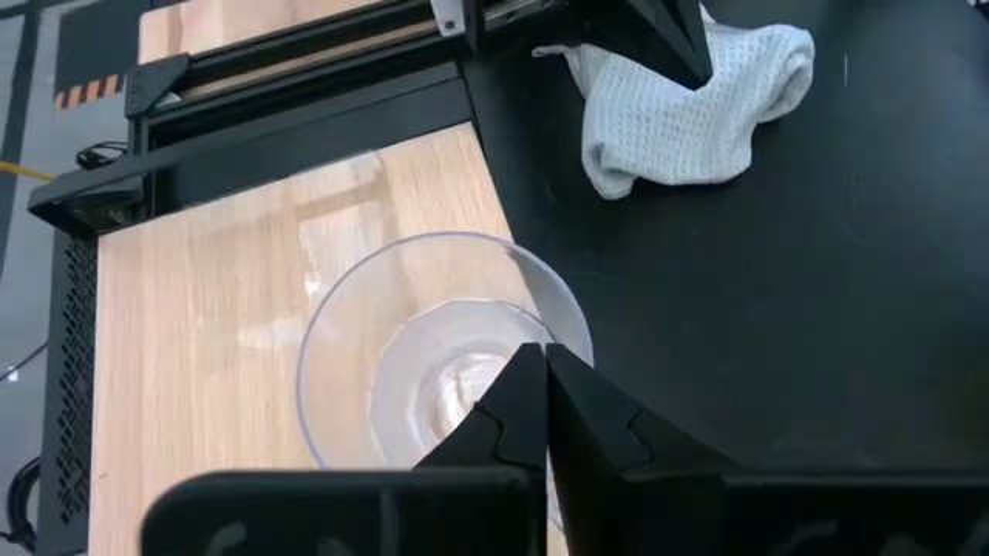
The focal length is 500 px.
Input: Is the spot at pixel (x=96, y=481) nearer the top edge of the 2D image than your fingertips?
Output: no
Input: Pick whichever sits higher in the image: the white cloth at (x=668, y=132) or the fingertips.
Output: the white cloth at (x=668, y=132)
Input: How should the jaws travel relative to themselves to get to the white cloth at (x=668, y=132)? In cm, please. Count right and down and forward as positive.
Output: [11.4, -3.4, 28.8]
